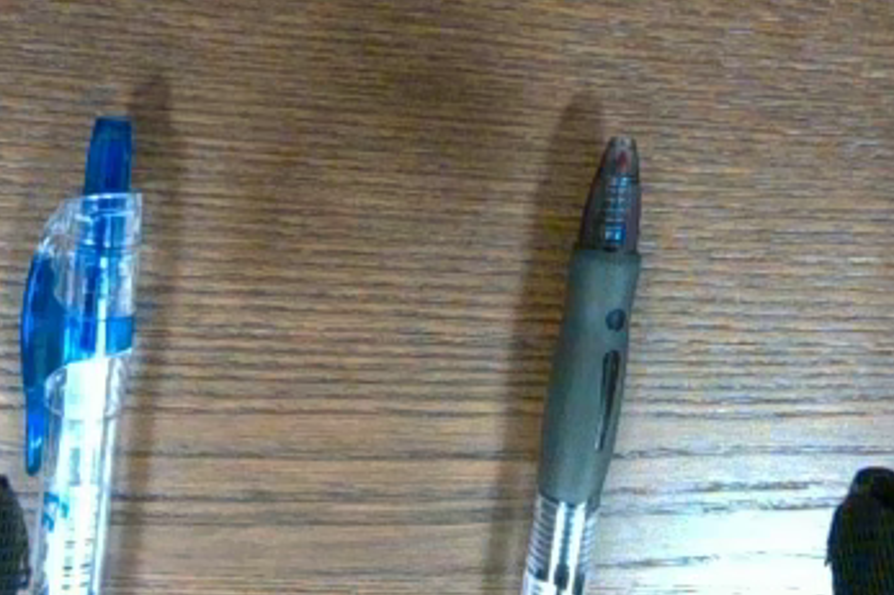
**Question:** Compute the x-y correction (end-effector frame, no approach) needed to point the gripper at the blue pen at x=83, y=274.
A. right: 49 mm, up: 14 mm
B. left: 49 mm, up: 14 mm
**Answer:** B.

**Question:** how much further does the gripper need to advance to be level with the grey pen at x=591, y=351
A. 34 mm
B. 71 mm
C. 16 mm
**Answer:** A.

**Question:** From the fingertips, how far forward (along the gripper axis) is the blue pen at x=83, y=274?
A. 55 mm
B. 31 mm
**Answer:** B.

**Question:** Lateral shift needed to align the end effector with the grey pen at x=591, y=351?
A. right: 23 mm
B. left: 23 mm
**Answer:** A.

